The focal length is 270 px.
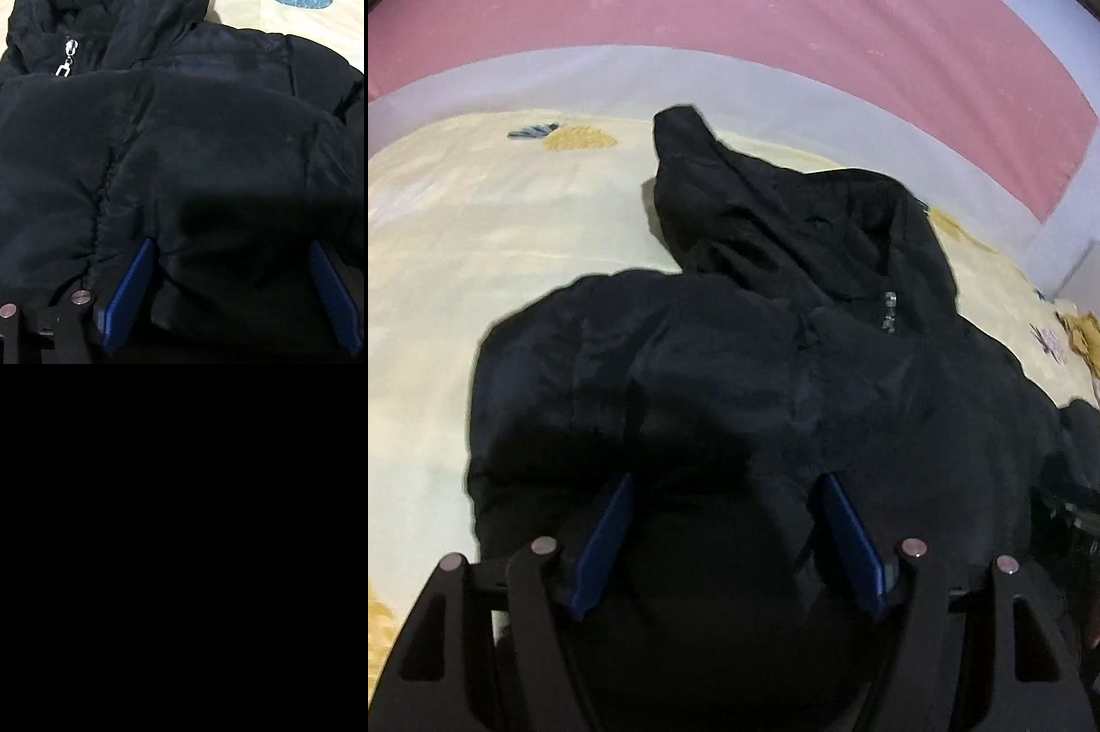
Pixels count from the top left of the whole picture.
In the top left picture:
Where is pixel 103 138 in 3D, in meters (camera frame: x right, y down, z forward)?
(-0.036, -0.020, 0.124)

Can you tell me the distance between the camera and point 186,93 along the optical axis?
12.3 centimetres

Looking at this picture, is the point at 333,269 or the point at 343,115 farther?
the point at 343,115

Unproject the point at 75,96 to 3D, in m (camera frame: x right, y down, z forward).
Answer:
(-0.056, -0.042, 0.130)

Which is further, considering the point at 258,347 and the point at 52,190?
the point at 52,190

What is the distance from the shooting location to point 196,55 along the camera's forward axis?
168 millimetres

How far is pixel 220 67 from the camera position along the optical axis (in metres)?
0.16

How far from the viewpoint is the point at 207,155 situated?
109mm

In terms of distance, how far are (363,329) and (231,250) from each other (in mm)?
56

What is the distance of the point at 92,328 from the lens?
65mm

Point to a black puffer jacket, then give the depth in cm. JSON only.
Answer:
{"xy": [215, 150], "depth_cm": 11.0}

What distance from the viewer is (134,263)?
0.297 ft

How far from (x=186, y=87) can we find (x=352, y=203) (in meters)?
0.09

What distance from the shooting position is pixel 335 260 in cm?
8.1

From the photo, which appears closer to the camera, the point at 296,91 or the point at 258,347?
the point at 258,347

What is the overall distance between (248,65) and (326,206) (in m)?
0.10

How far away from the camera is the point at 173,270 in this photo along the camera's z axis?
3.98 inches

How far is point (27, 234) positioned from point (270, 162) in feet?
0.38
